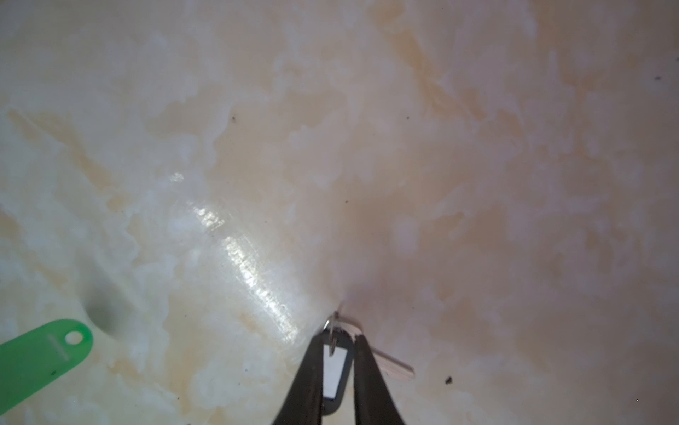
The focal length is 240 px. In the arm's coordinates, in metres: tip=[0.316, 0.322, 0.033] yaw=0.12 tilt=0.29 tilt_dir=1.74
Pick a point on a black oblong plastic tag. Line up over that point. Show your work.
Black oblong plastic tag: pixel (336, 377)
Spot straight below the gripper: (335, 314)
Gap right in the picture ≈ 0.000 m
Gap up in the picture ≈ -0.031 m
Picture right, in the arm's axes = (cos(yaw), sin(yaw)) = (cos(0.12), sin(0.12)) = (0.993, 0.120)
Picture up, in the arm's axes = (-sin(yaw), cos(yaw)) = (-0.120, 0.993)
Move = gap right · picture right + gap up · picture up = 0.000 · (0.993, 0.120) + (-0.031) · (-0.120, 0.993) = (0.004, -0.031) m
Goal = tip + move = (0.316, 0.322) + (0.004, -0.031) = (0.320, 0.291) m
Distance to move = √(0.004² + (-0.031)²) = 0.031 m
Lined up before the move (within 0.02 m)? 0.031 ≥ 0.02, so no
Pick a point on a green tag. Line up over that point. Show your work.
Green tag: pixel (62, 349)
Spot straight below the gripper: (335, 314)
Gap right in the picture ≈ -0.120 m
Gap up in the picture ≈ -0.006 m
Picture right, in the arm's axes = (cos(yaw), sin(yaw)) = (cos(0.12), sin(0.12)) = (0.993, 0.120)
Picture up, in the arm's axes = (-sin(yaw), cos(yaw)) = (-0.120, 0.993)
Move = gap right · picture right + gap up · picture up = -0.120 · (0.993, 0.120) + (-0.006) · (-0.120, 0.993) = (-0.118, -0.020) m
Goal = tip + move = (0.316, 0.322) + (-0.118, -0.020) = (0.198, 0.302) m
Distance to move = √((-0.118)² + (-0.020)²) = 0.120 m
Lined up before the move (within 0.02 m)? 0.120 ≥ 0.02, so no
